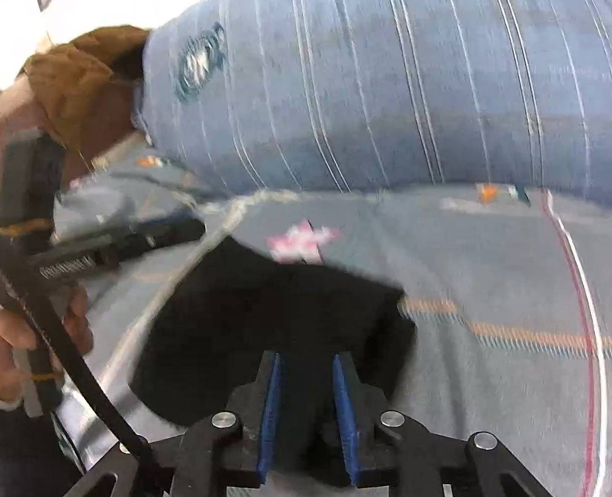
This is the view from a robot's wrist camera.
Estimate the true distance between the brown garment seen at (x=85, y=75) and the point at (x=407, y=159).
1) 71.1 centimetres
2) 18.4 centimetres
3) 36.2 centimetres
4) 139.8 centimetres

1)

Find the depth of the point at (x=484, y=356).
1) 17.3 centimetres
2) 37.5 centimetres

1)

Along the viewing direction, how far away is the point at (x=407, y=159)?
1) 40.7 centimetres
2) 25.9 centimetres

1)

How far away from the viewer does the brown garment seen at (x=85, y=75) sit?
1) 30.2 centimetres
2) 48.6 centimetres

2)

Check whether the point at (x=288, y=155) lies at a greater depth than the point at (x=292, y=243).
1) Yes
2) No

1)

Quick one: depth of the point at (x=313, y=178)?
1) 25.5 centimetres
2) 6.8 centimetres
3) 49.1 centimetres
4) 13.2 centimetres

3)

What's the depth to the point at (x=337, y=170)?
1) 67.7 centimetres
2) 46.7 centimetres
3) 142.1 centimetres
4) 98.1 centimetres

2)

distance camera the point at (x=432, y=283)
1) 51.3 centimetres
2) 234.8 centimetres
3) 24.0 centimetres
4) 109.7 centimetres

3)

